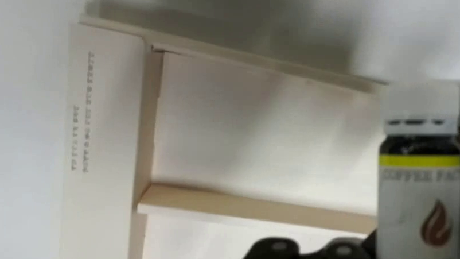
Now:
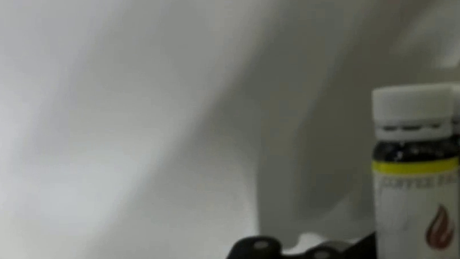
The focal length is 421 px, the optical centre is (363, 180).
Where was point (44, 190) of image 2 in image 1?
out of view
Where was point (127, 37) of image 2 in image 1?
out of view
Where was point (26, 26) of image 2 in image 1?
out of view
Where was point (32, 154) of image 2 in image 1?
out of view
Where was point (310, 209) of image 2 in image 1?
out of view
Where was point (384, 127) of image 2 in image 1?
moved
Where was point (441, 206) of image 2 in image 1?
moved
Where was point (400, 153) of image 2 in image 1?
moved
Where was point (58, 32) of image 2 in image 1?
out of view
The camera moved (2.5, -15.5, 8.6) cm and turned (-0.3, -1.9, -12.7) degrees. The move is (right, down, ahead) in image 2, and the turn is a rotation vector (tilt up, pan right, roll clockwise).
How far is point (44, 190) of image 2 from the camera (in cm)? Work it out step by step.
In image 1: out of view, so can't triangulate
Depth by eye ≈ 13.8 cm
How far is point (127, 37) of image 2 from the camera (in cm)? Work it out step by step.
In image 1: out of view, so can't triangulate
Depth by eye ≈ 12.5 cm
